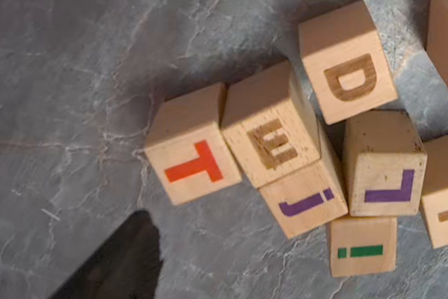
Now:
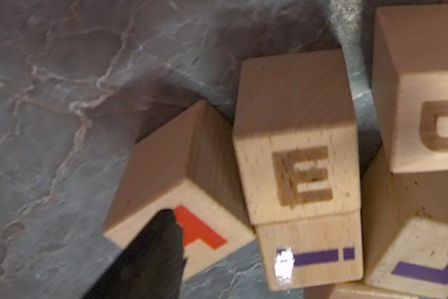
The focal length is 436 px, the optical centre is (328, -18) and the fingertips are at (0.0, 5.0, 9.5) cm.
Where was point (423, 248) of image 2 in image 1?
[377, 175]
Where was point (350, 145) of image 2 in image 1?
[292, 113]
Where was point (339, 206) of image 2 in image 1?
[305, 159]
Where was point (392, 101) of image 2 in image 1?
[309, 77]
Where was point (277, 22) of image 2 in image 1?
[240, 55]
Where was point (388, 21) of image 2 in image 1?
[303, 30]
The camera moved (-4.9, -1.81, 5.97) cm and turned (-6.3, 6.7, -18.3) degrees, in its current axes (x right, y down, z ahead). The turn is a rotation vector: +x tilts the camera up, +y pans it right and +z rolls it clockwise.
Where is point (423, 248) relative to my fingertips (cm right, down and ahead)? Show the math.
Match in image 1: (377, 175)
Lens distortion: small
With the camera's turn undone = (377, 175) rotated by (6.3, -6.7, 18.3) degrees = (273, 118)
Disparity in x = 273 - 423 = -150 px
Pixels from centre = 273 - 328 = -55 px
Depth = (focal length * move right - pixels from centre * move ahead) / disparity = (436 * (-4.9) - (-55) * 5.97) / (-150) = (-2136.4 - (-328.35)) / (-150) = -1808.05 / (-150) = 12.1 cm
Right of the camera ~ 2.6 cm
Down from the camera ~ 6.9 cm
Offset = (right, down, depth) - fingertips = (2.6, 6.9, 12.1) - (0.0, 5.0, 9.5) = (2.6, 1.9, 2.6) cm
Would the fingertips close on that exact spot? no
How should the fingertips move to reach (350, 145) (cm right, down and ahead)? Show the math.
Match in image 1: (292, 113)
Lens distortion: small
With the camera's turn undone = (292, 113) rotated by (6.3, -6.7, 18.3) degrees = (210, 39)
Disparity in x = 210 - 350 = -140 px
Pixels from centre = 210 - 328 = -118 px
Depth = (focal length * move right - pixels from centre * move ahead) / disparity = (436 * (-4.9) - (-118) * 5.97) / (-140) = (-2136.4 - (-704.46)) / (-140) = -1431.94 / (-140) = 10.2 cm
Right of the camera ~ 0.5 cm
Down from the camera ~ 3.6 cm
Offset = (right, down, depth) - fingertips = (0.5, 3.6, 10.2) - (0.0, 5.0, 9.5) = (0.5, -1.4, 0.7) cm
Would the fingertips close on that exact spot? maybe
